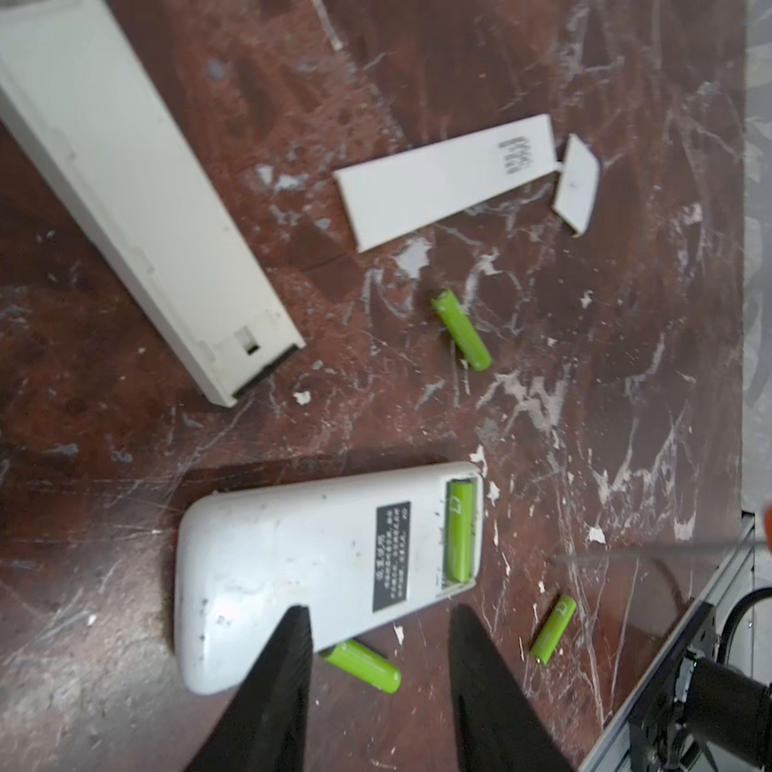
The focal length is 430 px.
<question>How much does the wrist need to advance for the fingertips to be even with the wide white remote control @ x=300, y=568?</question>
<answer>Around 42mm</answer>
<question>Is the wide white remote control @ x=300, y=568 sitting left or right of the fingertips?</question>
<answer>Left</answer>
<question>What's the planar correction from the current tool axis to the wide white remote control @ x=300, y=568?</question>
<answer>Left by 26mm, down by 28mm</answer>
